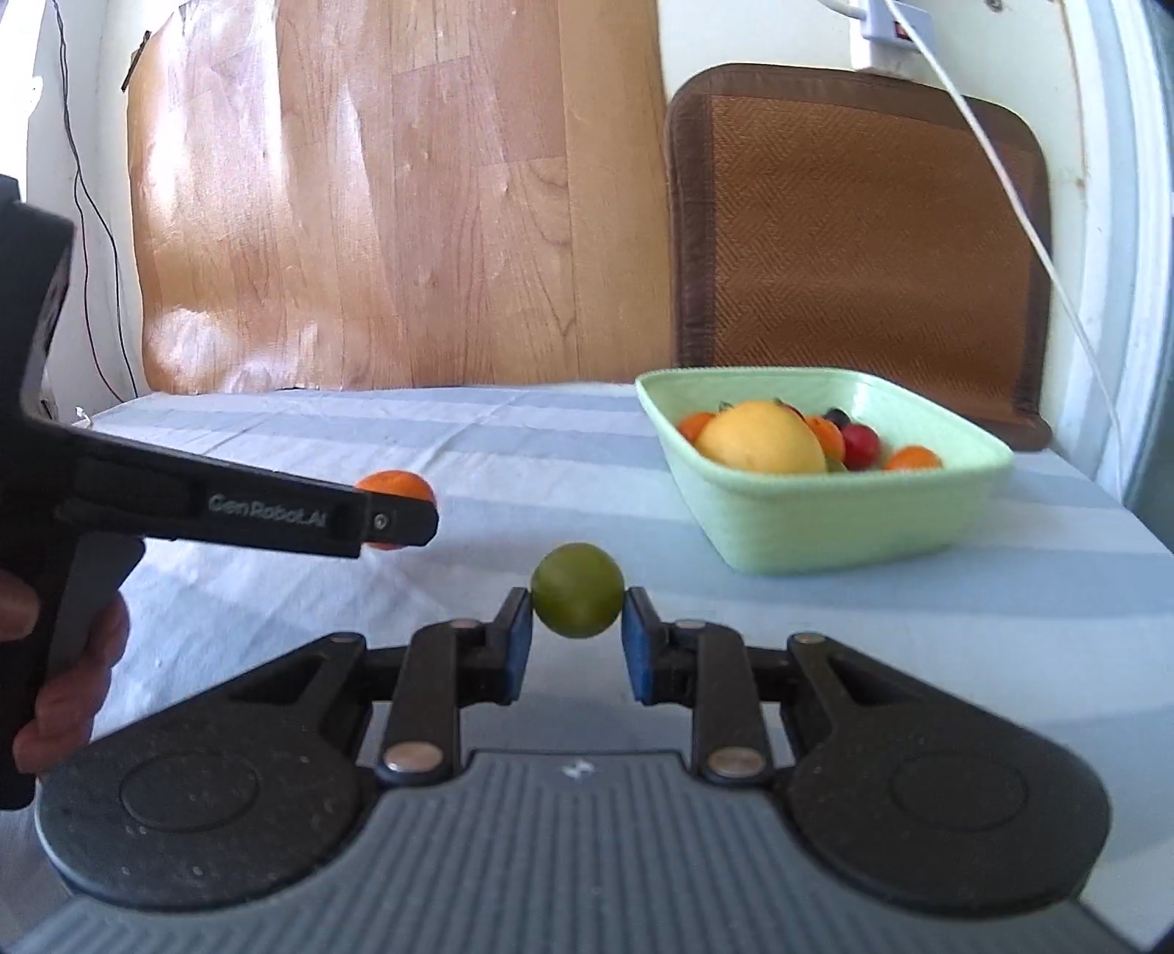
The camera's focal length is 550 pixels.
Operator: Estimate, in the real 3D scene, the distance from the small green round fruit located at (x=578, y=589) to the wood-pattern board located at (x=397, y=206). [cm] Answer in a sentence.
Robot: The small green round fruit located at (x=578, y=589) and the wood-pattern board located at (x=397, y=206) are 49.7 cm apart.
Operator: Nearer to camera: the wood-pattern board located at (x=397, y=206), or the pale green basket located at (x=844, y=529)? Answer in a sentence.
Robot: Checking the wood-pattern board located at (x=397, y=206) against the pale green basket located at (x=844, y=529), the one with less depth is the pale green basket.
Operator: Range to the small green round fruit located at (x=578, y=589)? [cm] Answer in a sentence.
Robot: From the viewpoint of this photo, the small green round fruit located at (x=578, y=589) is 13.5 cm away.
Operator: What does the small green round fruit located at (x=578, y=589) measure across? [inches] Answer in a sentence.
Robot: The true width of the small green round fruit located at (x=578, y=589) is 1.0 in.
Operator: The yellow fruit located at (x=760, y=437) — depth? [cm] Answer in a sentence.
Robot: Seen from the camera, the yellow fruit located at (x=760, y=437) lies at a depth of 22.0 cm.
